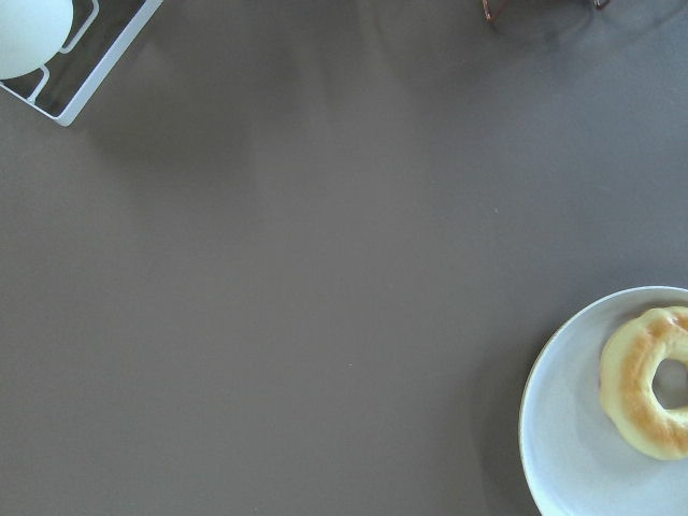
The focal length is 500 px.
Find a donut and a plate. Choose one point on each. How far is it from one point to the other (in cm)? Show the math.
Donut: pixel (650, 339), depth: about 33.4 cm
Plate: pixel (582, 468), depth: about 35.2 cm
Difference across the image: about 10.1 cm
Depth difference = 35.2 - 33.4 = 1.8 cm
Distance = sqrt(difference across the image^2 + depth difference^2) = sqrt(10.1^2 + 1.8^2) = 10.3 cm
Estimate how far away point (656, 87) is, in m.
0.388
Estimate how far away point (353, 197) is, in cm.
36.6
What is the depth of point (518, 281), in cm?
36.7
